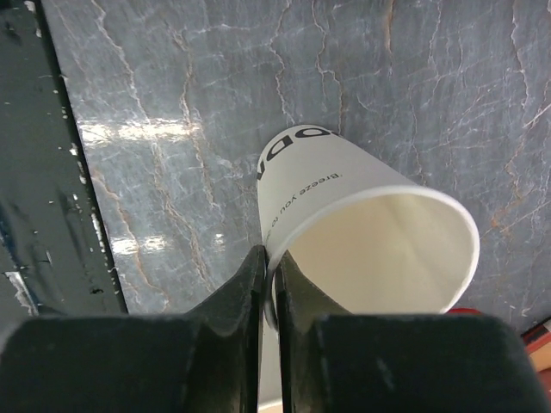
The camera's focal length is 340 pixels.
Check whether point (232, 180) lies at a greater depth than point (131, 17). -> yes
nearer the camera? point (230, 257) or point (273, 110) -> point (273, 110)
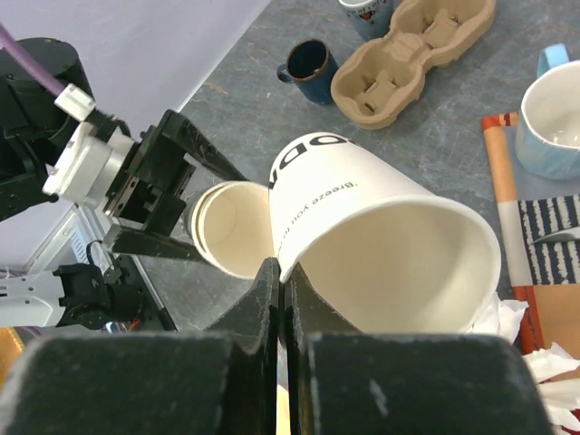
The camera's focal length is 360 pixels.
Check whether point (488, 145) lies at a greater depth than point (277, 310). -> yes
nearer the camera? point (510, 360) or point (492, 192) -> point (510, 360)
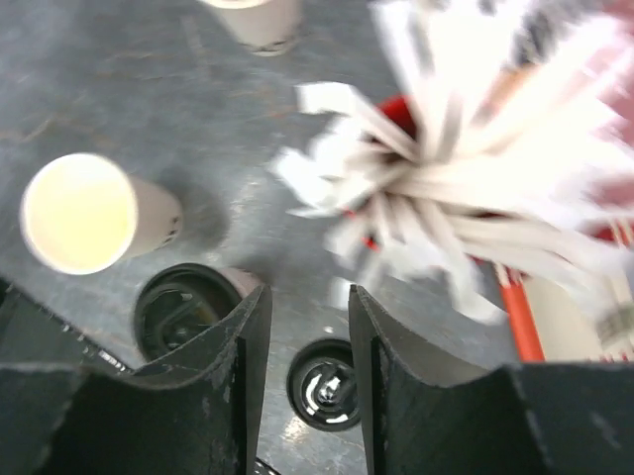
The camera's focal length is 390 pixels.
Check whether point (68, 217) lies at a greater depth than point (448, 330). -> no
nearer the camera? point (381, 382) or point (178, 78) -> point (381, 382)
